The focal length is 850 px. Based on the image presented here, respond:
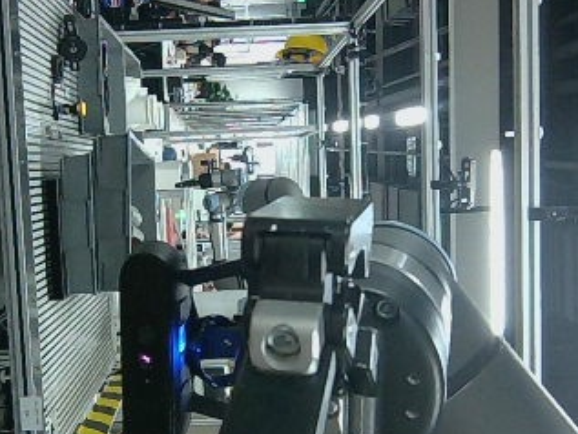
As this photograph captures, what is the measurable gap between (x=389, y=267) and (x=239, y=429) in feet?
0.525

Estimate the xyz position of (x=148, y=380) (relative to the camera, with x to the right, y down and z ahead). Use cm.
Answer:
(-5.5, 6.4, 32.4)

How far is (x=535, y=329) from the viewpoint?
1399mm

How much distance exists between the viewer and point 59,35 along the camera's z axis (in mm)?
2229

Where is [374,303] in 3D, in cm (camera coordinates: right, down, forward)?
(2.9, 2.9, 28.7)

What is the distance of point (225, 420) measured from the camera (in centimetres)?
18.3

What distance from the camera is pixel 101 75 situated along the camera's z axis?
2.398 metres

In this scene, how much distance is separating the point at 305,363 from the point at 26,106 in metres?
1.800

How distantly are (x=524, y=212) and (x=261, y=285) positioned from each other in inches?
48.19

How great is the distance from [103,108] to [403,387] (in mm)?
2214

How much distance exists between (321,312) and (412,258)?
0.186m

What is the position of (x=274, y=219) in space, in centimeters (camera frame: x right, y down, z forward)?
(-0.4, 0.1, 22.6)

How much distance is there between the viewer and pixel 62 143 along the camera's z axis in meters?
2.188

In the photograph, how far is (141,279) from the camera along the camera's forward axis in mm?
326

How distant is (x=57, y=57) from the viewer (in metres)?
2.186

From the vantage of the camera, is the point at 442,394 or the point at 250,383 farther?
the point at 442,394

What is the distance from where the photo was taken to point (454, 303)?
0.419m

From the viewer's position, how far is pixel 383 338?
28.4 centimetres

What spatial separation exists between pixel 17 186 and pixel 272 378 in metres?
1.716
